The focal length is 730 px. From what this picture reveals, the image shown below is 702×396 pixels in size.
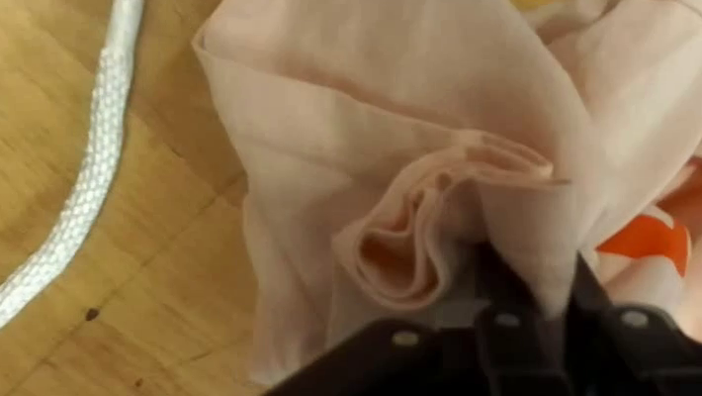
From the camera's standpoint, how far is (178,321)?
0.35m

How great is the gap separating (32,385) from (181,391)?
66 mm

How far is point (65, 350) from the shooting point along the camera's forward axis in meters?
0.34

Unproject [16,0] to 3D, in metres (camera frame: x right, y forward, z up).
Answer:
(-0.129, 0.290, 0.077)

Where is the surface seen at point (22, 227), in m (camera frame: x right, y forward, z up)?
(-0.138, 0.315, -0.012)

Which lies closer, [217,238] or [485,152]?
[485,152]

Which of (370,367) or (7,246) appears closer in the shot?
(370,367)

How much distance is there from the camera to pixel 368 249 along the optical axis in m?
0.17

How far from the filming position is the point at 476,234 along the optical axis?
0.16 m

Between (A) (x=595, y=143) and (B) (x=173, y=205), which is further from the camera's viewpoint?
(B) (x=173, y=205)

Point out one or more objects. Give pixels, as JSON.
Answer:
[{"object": "peach t-shirt", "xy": [395, 49]}]

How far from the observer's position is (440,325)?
0.15 meters

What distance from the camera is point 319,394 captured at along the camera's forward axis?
0.11 metres

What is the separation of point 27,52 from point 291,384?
0.780 feet

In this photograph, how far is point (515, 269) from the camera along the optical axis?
0.15 m

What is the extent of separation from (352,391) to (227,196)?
0.24m

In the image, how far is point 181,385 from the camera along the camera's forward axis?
361 millimetres
